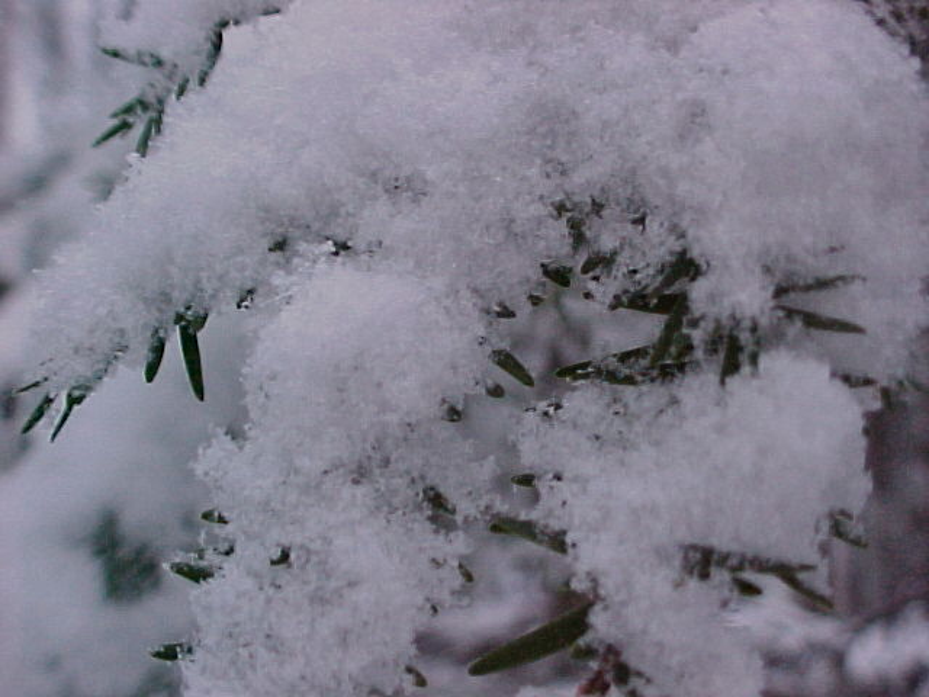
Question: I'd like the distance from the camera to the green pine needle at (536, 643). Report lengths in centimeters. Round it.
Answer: approximately 16 centimetres

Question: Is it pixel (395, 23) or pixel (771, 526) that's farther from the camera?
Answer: pixel (395, 23)

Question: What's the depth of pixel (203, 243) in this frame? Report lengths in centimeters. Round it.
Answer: approximately 19 centimetres

